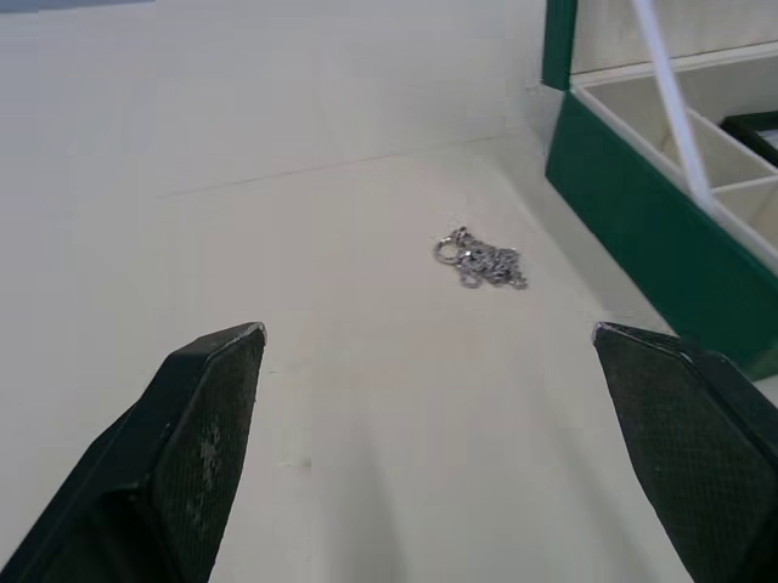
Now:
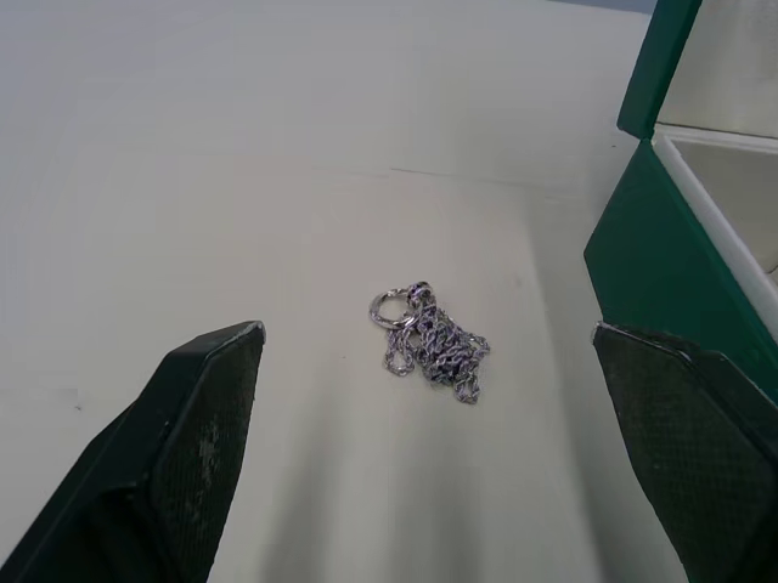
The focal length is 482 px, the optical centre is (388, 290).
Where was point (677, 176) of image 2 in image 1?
[599, 109]
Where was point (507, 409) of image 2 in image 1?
[547, 284]
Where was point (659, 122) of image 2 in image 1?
[571, 74]
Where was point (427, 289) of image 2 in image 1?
[465, 232]
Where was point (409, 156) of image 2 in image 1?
[392, 142]
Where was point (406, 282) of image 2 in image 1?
[445, 231]
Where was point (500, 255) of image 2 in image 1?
[494, 193]
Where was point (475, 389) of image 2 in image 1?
[524, 279]
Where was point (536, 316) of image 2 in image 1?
[536, 224]
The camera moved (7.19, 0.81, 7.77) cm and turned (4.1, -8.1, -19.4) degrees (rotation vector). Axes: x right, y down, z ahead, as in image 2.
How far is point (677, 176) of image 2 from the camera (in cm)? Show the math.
Match in image 1: (599, 109)
Lens distortion: small
With the camera's turn undone = (599, 109) rotated by (-4.1, 8.1, 19.4) degrees = (727, 230)
Shift in y = 230 − 176 = 54 px
Pixels from centre = 230 − 290 = -60 px
Depth = (focal length × move down − pixels from centre × move ahead) ÷ shift = (482 × 0.81 − (-60) × 7.77) ÷ 54 = (390.42 − (-466.2)) ÷ 54 = 856.62 ÷ 54 = 15.9 cm
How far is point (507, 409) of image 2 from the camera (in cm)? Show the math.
Match in image 1: (547, 284)
Lens distortion: small
With the camera's turn undone = (547, 284) rotated by (-4.1, 8.1, 19.4) degrees = (613, 387)
Shift in x = 613 − 507 = 106 px
Pixels from centre = 613 − 388 = 225 px
Depth = (focal length × move right − pixels from centre × move ahead) ÷ shift = (482 × 7.19 − 225 × 7.77) ÷ 106 = (3465.58 − 1748.25) ÷ 106 = 1717.33 ÷ 106 = 16.2 cm
